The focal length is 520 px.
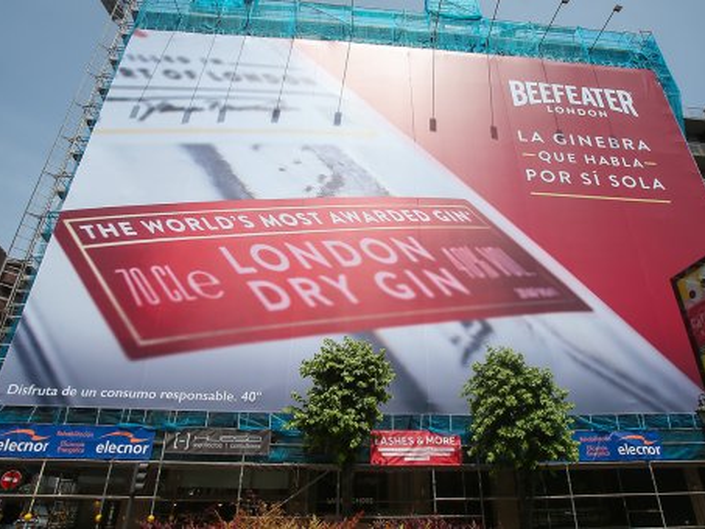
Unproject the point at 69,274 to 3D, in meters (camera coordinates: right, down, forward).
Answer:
(-10.46, 0.38, 19.71)

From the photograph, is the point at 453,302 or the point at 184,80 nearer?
the point at 453,302

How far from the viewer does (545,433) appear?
1538 centimetres

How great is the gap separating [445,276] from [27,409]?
15316 mm

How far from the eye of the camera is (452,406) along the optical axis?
18.3 m

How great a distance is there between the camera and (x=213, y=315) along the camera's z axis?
62.9 ft

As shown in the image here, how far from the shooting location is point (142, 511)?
17319 millimetres

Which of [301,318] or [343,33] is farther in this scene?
[343,33]

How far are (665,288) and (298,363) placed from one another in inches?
609

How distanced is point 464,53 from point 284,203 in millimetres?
13398

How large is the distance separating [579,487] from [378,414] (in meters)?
9.31

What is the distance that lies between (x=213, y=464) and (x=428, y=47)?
2310 centimetres

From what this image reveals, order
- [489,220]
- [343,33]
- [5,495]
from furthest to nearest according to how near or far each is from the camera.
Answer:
[343,33], [489,220], [5,495]

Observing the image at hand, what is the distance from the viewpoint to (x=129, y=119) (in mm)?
23395

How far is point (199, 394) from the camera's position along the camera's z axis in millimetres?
17916

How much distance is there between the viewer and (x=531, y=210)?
73.4ft

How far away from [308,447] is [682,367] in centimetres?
1473

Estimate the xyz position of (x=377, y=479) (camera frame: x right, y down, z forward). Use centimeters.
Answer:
(92, 776, 1852)

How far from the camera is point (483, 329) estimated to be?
19691 millimetres

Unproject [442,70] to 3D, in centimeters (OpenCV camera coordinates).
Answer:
(463, -986, 2602)

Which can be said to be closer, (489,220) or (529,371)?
(529,371)

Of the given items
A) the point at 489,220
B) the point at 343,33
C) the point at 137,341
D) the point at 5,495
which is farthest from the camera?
the point at 343,33

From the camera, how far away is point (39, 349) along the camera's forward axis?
18343mm
